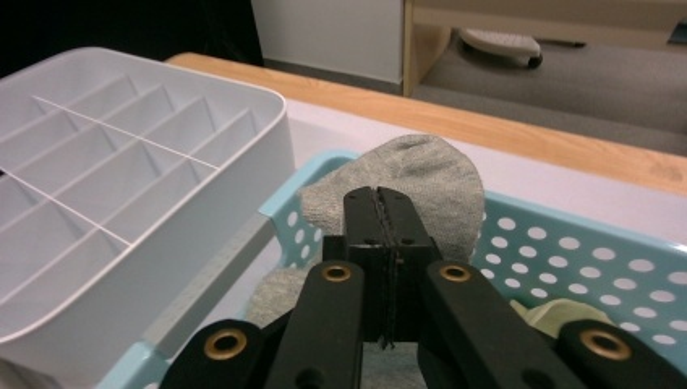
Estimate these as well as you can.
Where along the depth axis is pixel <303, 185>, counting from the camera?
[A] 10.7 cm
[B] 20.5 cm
B
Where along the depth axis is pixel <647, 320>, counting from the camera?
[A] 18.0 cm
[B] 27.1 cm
A
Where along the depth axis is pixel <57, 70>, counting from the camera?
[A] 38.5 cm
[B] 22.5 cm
A
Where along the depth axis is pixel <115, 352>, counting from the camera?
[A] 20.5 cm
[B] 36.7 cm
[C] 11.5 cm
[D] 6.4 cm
A
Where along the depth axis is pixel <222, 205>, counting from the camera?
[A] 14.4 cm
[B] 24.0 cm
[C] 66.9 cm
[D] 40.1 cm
B
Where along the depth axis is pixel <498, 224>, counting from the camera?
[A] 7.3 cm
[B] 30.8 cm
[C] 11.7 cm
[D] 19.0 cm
D
